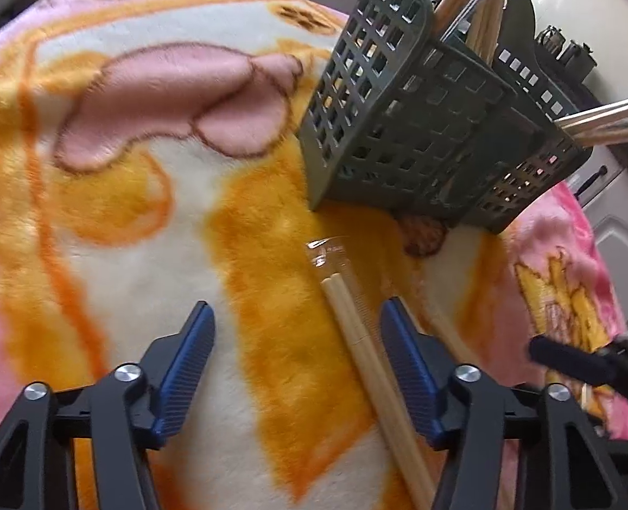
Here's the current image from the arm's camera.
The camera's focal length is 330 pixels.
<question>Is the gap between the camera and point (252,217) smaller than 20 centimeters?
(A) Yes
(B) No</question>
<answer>(A) Yes</answer>
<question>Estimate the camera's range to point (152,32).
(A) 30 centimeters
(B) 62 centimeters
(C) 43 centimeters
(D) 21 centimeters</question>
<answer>(D) 21 centimeters</answer>
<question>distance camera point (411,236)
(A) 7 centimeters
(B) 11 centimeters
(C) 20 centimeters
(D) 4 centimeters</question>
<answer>(C) 20 centimeters</answer>
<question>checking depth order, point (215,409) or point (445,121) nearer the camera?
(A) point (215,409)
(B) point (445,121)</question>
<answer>(A) point (215,409)</answer>
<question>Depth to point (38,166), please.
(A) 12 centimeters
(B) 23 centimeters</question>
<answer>(A) 12 centimeters</answer>
